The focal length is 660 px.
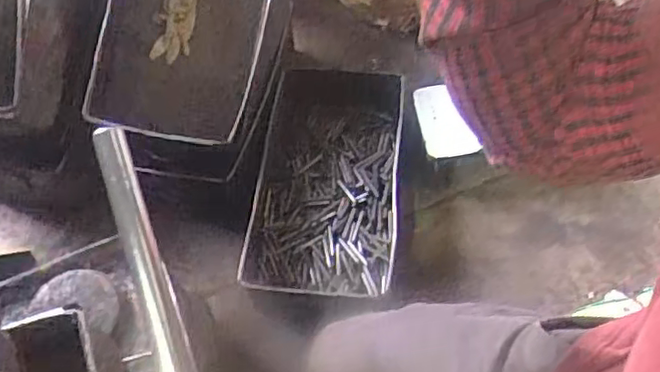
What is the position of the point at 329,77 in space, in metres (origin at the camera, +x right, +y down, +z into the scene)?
(-0.001, -0.272, 1.641)

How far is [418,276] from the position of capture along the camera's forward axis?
153.8 centimetres

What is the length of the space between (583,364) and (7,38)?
1.507m

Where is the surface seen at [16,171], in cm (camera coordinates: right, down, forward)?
(-75.9, -3.5, 158.7)

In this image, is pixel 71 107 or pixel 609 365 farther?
pixel 71 107

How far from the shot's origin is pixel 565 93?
40.2 cm

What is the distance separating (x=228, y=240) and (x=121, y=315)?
1.972 ft

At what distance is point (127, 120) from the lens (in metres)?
1.564

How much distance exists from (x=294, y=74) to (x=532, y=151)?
1231 millimetres

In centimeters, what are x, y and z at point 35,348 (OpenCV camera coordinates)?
(-36.8, 20.3, 82.0)

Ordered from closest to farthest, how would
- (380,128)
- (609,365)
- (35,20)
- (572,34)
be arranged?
(572,34) → (609,365) → (35,20) → (380,128)

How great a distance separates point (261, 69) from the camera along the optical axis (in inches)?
68.62

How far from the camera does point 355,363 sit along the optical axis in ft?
2.500

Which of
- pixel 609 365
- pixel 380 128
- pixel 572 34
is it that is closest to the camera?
pixel 572 34

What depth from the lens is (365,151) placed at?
168.0 centimetres

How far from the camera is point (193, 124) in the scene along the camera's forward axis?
1629 mm

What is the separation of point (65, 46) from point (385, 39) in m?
0.856

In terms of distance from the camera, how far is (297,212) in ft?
5.265

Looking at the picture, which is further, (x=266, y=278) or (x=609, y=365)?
(x=266, y=278)

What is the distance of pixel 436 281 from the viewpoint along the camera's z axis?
1.527 meters

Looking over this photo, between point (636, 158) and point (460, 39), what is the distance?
0.435 feet

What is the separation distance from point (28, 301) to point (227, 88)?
29.22 inches

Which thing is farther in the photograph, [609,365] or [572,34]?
[609,365]
